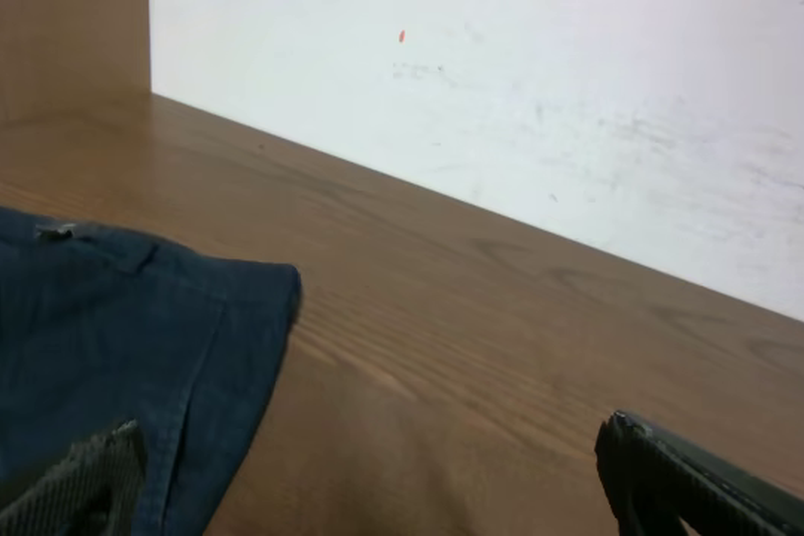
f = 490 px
[request] Give me the side offset to the navy cloth at (82, 328), measured from the fingertips.
[a] left 0.180 meters
[b] right 0.180 meters
[reply] a
[request] Going 0.4 meters along the direction the fingers point: short of the navy cloth at (82, 328) still?
[a] No
[b] Yes
[reply] a
